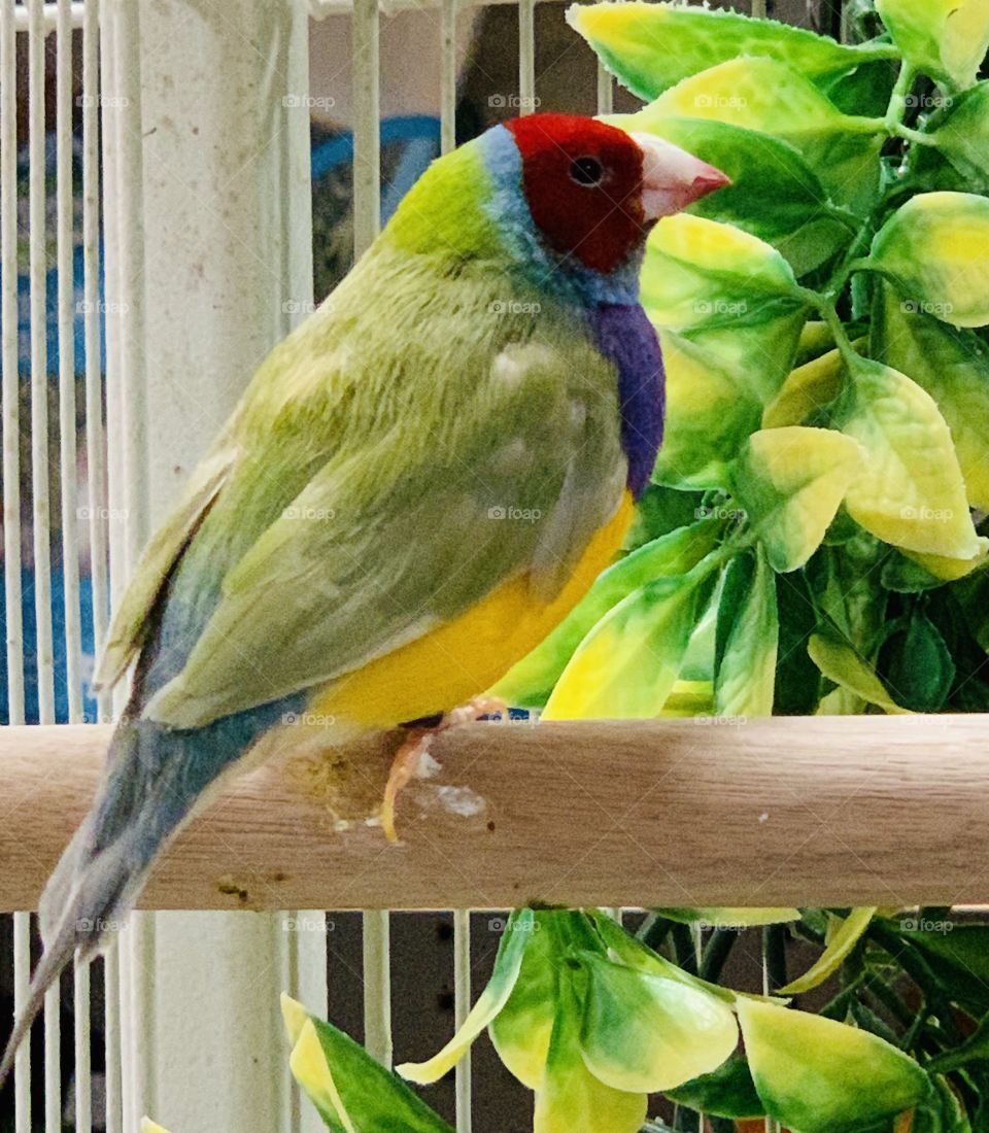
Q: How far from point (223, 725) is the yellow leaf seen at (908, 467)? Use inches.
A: around 3.7 inches
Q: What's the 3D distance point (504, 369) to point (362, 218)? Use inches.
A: around 3.3 inches
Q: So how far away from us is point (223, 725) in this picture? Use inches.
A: around 9.9 inches
